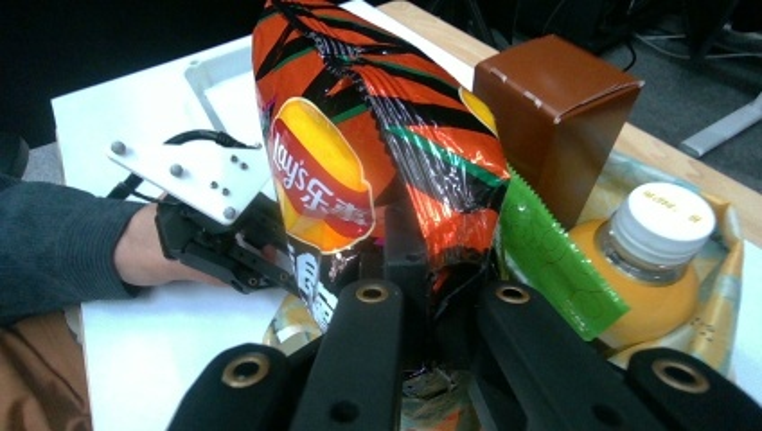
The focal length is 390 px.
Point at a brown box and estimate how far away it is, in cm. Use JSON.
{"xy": [559, 96], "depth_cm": 16.8}
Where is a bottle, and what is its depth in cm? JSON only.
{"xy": [642, 246], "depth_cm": 15.1}
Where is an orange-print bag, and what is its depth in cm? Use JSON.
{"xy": [414, 137], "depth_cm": 8.8}
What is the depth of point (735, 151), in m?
1.231
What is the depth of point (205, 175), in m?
0.225
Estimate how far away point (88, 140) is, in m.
0.479
